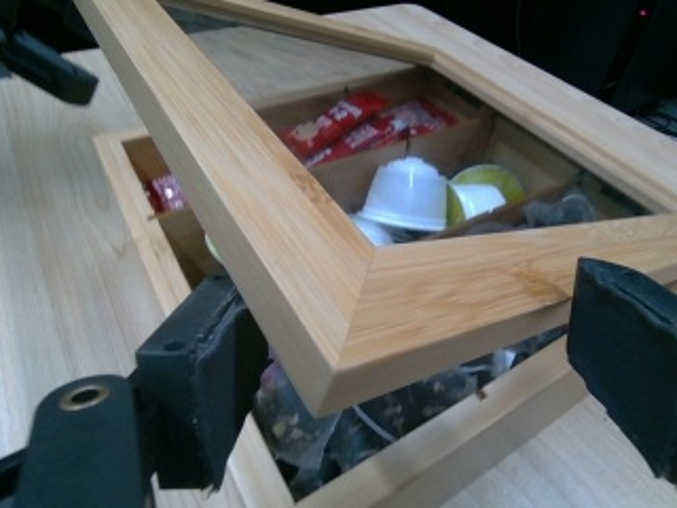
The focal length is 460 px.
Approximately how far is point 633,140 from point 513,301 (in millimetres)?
416

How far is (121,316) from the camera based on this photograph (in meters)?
0.262

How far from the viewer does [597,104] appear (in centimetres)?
45.9

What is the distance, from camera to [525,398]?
0.149 meters

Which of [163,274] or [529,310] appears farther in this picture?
[163,274]

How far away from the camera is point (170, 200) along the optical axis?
0.874 feet

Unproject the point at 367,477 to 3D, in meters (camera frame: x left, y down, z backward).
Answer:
(-0.008, 0.064, -0.131)

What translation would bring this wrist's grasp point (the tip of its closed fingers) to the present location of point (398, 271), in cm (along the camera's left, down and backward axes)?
(0.7, -0.3, 2.2)

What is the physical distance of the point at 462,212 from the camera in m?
0.232

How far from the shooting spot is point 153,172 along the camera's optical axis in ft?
0.883

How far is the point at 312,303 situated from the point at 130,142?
0.216 metres

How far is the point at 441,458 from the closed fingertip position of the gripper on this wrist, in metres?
0.061

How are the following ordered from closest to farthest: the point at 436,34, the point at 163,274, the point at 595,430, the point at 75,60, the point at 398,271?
the point at 398,271
the point at 163,274
the point at 595,430
the point at 75,60
the point at 436,34

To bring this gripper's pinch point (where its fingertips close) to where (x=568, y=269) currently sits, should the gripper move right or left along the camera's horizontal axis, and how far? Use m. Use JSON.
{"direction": "right", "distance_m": 0.042}

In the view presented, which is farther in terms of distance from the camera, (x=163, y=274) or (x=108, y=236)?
(x=108, y=236)

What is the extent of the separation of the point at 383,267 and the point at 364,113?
20.2 centimetres

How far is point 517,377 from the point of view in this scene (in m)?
0.154

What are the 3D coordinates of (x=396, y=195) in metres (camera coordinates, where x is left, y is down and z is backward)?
(-0.031, -0.030, -0.236)

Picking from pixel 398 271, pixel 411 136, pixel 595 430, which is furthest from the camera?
pixel 411 136

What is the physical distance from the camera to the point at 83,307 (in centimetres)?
26.6

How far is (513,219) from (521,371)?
8.4 centimetres

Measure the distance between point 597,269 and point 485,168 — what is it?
0.634 ft

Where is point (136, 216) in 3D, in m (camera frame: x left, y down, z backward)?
(0.088, -0.016, -0.210)

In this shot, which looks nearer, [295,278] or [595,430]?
[295,278]

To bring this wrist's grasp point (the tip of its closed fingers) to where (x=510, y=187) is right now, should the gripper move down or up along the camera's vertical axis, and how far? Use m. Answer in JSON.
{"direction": "up", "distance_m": 0.046}

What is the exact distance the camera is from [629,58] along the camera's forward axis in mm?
1437

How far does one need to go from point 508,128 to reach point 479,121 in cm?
1.9
